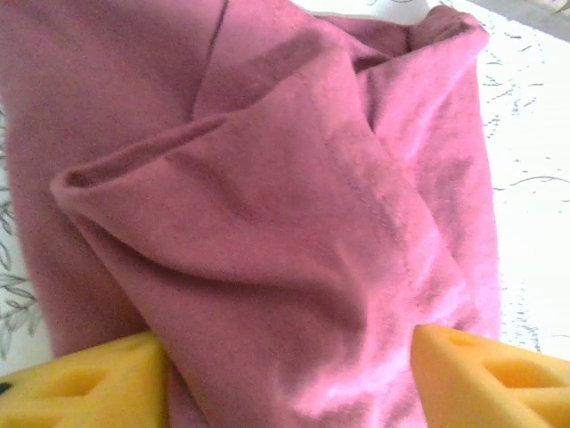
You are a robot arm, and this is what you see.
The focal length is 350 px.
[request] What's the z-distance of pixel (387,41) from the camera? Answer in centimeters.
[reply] 14.3
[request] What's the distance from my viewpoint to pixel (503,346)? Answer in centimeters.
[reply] 7.6
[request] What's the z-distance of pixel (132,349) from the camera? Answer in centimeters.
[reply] 7.7
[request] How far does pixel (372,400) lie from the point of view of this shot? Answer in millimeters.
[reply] 107
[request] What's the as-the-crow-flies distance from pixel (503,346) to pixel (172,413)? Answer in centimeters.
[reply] 7.9
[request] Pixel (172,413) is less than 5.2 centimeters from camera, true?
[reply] no
